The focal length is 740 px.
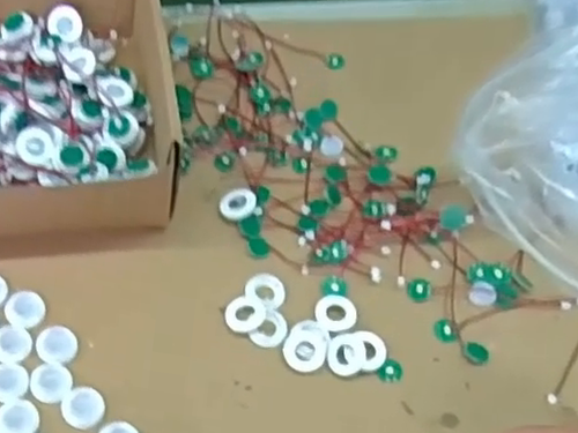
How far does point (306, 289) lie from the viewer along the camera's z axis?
44.8 centimetres

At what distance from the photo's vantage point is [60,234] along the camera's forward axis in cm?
43.9

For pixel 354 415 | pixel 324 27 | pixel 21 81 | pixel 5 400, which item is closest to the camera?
pixel 5 400

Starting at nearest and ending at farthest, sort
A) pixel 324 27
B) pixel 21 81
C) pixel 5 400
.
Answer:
1. pixel 5 400
2. pixel 21 81
3. pixel 324 27

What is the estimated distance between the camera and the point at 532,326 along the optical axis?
462 millimetres

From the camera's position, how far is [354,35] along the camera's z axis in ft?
1.94

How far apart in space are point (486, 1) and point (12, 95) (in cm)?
36.8

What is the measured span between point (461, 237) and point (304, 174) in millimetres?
104

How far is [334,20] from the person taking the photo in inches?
23.57

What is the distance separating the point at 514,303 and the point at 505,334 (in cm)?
2.3

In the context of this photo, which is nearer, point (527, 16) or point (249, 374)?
point (249, 374)

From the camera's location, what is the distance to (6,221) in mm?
429

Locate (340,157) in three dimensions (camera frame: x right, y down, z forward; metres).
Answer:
(0.030, -0.036, 0.511)

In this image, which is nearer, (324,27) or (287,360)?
(287,360)

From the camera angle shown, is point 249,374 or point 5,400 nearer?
point 5,400

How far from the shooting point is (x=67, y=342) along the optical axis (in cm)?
39.5

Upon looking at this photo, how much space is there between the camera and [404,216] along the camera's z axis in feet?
1.59

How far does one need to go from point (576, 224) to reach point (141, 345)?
275mm

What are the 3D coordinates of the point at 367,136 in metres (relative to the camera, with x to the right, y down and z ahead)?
(0.048, -0.051, 0.530)

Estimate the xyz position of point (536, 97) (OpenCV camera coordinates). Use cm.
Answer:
(13.0, -6.1, 45.5)

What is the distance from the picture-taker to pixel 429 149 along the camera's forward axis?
52.9cm

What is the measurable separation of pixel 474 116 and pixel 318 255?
0.11 m

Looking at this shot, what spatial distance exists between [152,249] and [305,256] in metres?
0.09
